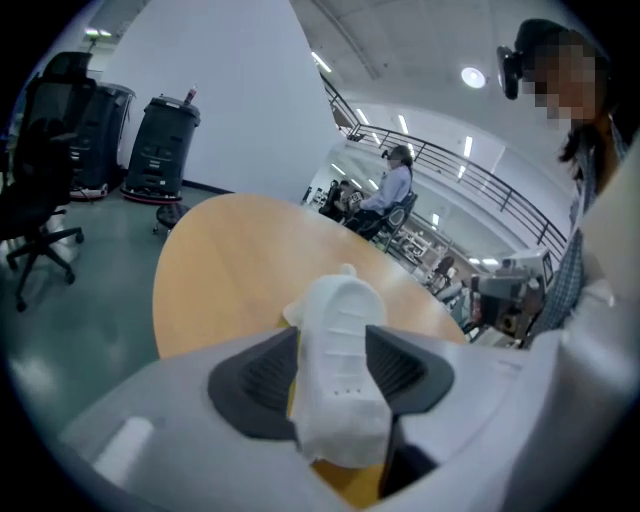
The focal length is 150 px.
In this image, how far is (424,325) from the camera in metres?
0.324

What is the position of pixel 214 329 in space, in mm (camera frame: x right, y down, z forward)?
(-97, 68, 110)

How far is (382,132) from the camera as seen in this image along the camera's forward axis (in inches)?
142.20

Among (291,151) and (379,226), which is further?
(291,151)

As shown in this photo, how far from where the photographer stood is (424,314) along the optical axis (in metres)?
0.388

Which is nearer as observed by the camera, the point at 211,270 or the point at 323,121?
the point at 211,270

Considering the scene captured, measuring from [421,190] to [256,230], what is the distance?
4188mm

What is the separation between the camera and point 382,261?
65.5cm

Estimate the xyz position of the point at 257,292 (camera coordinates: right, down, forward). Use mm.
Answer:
(-79, 47, 173)

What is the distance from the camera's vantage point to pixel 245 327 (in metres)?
0.130

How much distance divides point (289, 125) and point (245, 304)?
2.631m

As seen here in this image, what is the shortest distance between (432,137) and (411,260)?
18.633 feet

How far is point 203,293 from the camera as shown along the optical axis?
0.130 metres

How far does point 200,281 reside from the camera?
138 millimetres

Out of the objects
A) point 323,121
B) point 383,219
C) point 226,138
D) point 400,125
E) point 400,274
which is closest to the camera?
point 400,274

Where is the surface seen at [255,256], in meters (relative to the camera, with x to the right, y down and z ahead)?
(-0.104, 0.003, 0.223)

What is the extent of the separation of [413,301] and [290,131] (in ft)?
8.614

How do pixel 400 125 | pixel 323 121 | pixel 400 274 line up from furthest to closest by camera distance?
1. pixel 400 125
2. pixel 323 121
3. pixel 400 274

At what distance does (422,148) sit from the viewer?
2.987 m

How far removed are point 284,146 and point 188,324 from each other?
2648 mm

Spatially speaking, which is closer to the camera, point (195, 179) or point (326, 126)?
point (195, 179)

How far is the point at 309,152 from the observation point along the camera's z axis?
2.385 m

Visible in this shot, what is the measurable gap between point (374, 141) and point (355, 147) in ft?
2.600
